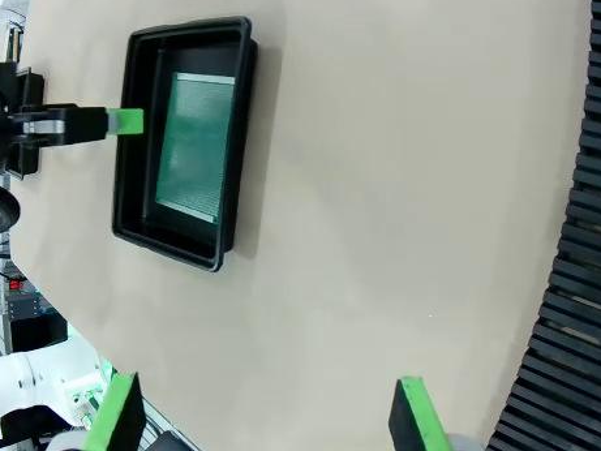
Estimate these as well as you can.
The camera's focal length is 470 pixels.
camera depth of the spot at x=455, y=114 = 0.244 m
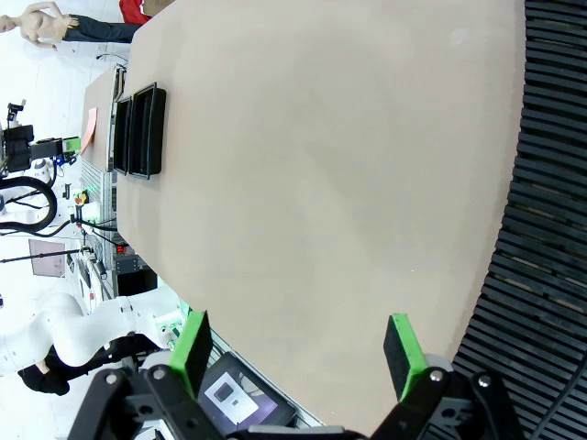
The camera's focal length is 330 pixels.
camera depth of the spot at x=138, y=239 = 0.742 m
